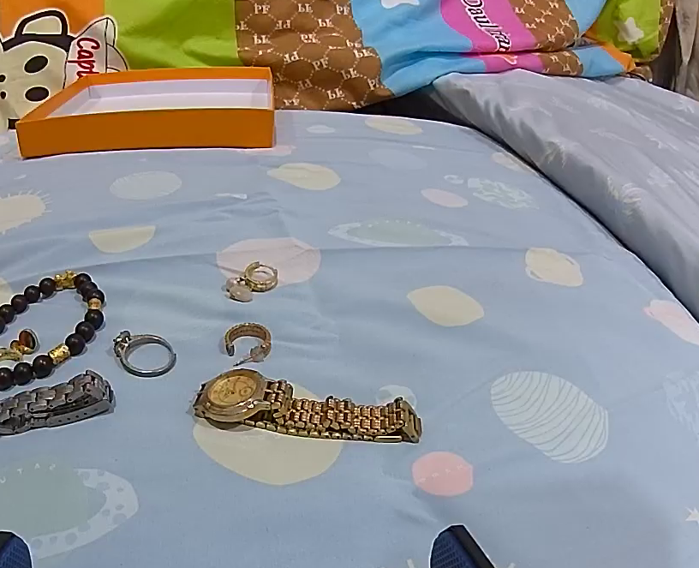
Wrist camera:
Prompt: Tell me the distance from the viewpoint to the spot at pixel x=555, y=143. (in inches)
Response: 15.8 inches, roughly.

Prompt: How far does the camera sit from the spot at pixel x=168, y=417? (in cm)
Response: Its depth is about 16.3 centimetres.

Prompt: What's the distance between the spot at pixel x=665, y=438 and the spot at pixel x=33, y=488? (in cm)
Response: I get 23.4 centimetres.

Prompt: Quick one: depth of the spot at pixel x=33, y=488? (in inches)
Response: I'd estimate 5.2 inches.

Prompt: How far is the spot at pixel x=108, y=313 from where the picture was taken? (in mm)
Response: I'd say 207 millimetres.

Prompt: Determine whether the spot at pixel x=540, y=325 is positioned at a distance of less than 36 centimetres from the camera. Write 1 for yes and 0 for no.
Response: 1

